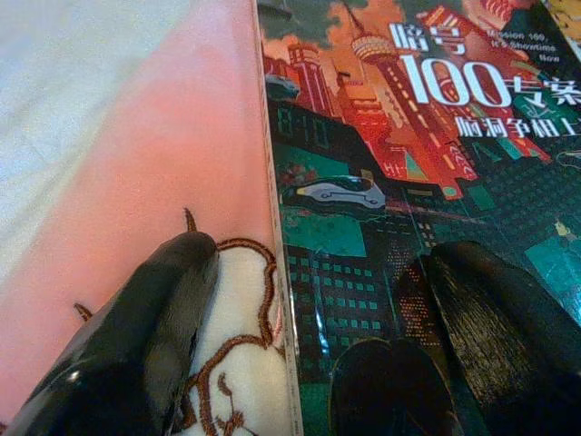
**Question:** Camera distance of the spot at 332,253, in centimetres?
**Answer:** 10

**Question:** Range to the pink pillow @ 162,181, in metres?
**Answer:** 0.13

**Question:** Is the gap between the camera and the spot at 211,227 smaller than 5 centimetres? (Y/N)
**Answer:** N

